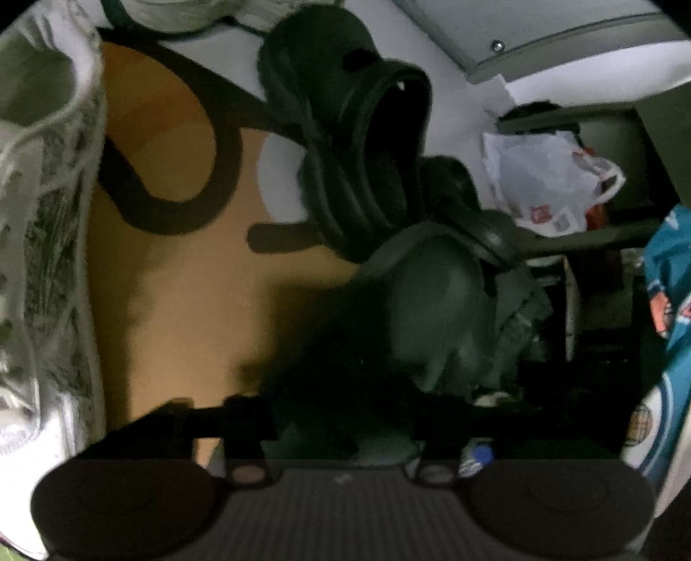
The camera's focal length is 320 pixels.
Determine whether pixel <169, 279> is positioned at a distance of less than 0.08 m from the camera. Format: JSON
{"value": false}
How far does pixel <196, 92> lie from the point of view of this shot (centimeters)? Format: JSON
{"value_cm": 18.8}
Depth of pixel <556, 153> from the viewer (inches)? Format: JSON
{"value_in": 16.5}
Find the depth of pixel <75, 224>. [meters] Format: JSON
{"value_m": 0.109}
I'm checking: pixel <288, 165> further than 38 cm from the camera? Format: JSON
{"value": false}
